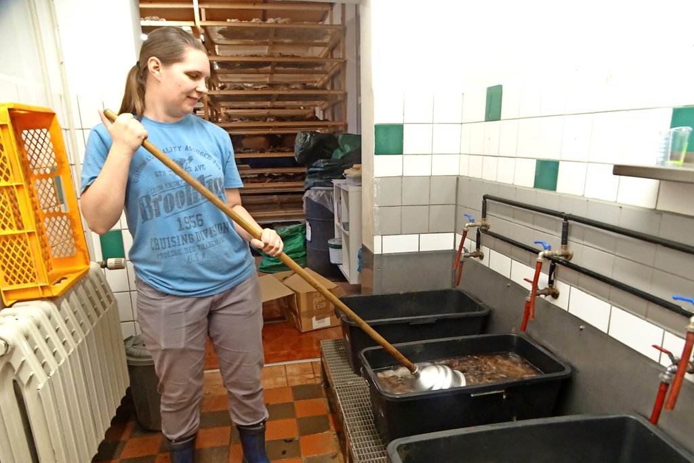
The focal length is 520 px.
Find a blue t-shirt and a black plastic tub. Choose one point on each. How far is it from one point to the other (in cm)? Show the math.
Blue t-shirt: pixel (179, 209), depth ≈ 162.3 cm
Black plastic tub: pixel (467, 396), depth ≈ 176.8 cm
Difference across the image ≈ 112.1 cm
Depth difference = 176.8 - 162.3 = 14.5 cm
Total distance = √(difference across the image² + depth difference²) = √(112.1² + 14.5²) = 113.0 cm
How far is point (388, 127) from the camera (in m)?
2.489
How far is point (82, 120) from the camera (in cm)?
219.5
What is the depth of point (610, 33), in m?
1.617
